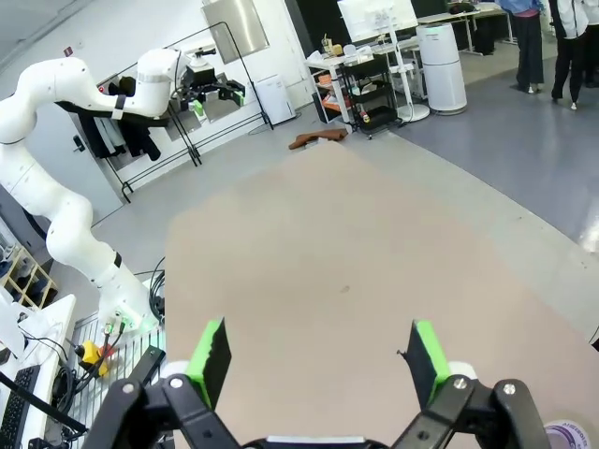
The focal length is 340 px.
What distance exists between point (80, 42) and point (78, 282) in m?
2.69

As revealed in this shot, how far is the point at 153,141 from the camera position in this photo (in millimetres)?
3572

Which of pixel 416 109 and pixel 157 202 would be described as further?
pixel 157 202

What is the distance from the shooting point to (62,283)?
2.85 m

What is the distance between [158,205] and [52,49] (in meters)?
2.37

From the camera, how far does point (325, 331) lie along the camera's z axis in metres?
0.51

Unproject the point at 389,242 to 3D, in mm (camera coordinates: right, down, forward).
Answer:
(168, 18, 607)

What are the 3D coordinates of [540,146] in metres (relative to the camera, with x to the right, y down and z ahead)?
(1.850, -0.664, 2.037)

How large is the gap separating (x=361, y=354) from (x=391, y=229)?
0.27m

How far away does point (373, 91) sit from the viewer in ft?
8.88

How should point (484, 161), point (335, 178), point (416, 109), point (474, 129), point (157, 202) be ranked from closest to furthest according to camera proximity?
1. point (335, 178)
2. point (484, 161)
3. point (474, 129)
4. point (416, 109)
5. point (157, 202)

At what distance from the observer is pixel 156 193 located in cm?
365.9

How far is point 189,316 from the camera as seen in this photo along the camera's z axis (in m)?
0.63

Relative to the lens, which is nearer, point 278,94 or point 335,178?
point 335,178

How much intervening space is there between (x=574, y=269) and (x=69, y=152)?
4.58 m

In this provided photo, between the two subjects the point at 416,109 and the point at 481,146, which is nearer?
the point at 481,146

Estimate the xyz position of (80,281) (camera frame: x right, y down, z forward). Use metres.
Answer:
(-2.106, 0.465, 2.723)

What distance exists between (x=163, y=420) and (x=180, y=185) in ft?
12.29

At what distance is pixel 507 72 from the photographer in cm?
330.5

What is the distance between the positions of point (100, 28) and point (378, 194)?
3.92 metres

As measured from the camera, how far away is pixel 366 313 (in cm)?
50.6

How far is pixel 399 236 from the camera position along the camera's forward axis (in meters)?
0.61

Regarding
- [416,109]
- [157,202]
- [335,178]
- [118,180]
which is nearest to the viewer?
[335,178]
